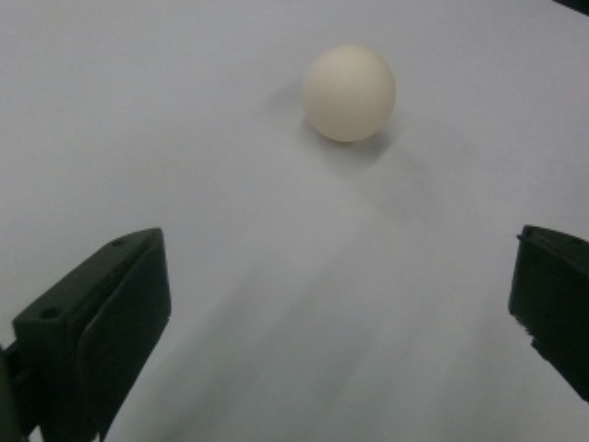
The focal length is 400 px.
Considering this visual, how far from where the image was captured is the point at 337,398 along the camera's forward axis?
0.118 m

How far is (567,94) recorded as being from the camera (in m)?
0.229

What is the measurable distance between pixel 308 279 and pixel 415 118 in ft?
0.353

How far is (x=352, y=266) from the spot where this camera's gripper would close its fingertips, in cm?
3.5

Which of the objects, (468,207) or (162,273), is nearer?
(162,273)

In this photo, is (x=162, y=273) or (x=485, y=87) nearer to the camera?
(x=162, y=273)

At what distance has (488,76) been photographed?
8.99 inches

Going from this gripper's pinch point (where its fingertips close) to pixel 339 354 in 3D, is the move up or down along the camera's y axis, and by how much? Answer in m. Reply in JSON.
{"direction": "down", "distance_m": 0.036}

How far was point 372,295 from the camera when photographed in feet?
0.456

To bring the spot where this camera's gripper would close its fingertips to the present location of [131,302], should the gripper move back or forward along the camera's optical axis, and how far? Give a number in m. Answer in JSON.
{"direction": "back", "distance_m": 0.037}

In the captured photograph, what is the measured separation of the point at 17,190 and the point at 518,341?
18.6 cm

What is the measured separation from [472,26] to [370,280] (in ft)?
0.692

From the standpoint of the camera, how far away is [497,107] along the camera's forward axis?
0.212 metres

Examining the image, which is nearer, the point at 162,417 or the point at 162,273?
the point at 162,273

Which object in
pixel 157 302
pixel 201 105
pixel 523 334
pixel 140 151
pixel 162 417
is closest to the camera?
pixel 157 302

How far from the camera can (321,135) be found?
0.182 m

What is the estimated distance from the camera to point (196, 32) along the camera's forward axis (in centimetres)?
21.6

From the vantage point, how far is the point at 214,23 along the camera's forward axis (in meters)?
0.224

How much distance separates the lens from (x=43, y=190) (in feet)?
0.480

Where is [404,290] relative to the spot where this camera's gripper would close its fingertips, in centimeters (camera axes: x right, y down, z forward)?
(2.7, 1.8, 2.9)

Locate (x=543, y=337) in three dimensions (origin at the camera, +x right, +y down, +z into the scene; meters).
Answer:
(0.043, 0.020, 0.068)

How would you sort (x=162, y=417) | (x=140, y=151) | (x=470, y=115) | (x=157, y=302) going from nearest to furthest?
1. (x=157, y=302)
2. (x=162, y=417)
3. (x=140, y=151)
4. (x=470, y=115)

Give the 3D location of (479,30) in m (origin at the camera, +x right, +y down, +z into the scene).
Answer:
(0.122, -0.126, 0.259)

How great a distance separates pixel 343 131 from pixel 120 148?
0.091 meters

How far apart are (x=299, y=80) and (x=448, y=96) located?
8.1 centimetres

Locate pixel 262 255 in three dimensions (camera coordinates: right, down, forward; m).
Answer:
(-0.011, 0.012, 0.143)

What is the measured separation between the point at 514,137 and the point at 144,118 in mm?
179
